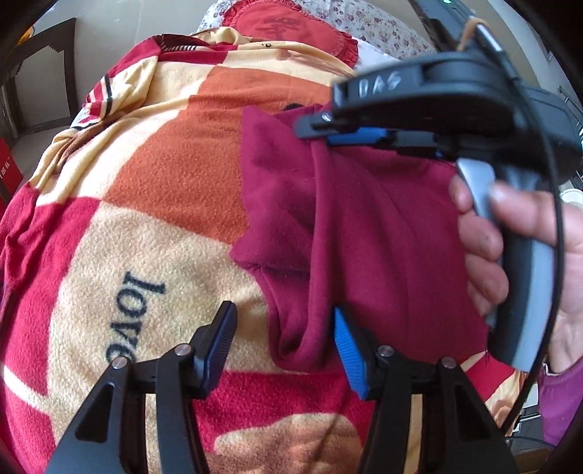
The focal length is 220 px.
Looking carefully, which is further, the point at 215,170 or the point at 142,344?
the point at 215,170

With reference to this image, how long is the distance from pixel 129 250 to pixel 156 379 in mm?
79

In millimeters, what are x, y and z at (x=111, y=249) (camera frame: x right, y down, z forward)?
(-98, 0, 101)

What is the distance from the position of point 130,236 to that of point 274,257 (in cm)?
8.6

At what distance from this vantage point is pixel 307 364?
10.9 centimetres

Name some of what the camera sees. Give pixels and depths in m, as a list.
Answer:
- garment (364, 226): 0.134 m
- blanket (163, 175): 0.130 m

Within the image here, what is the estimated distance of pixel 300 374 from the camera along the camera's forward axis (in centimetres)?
12.0

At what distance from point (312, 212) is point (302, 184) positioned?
0.019 m

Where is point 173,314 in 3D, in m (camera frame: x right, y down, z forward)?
(-0.058, 0.035, 0.106)

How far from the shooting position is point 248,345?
116 mm

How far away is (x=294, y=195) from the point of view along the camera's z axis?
0.414ft

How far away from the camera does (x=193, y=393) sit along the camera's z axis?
0.062 m

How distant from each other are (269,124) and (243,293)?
0.405ft

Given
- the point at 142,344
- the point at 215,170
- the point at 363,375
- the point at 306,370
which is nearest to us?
the point at 363,375

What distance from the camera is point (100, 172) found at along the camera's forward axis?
4.48 inches

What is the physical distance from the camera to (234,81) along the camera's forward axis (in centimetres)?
19.2

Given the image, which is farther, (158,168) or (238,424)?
(158,168)

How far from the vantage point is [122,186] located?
116mm
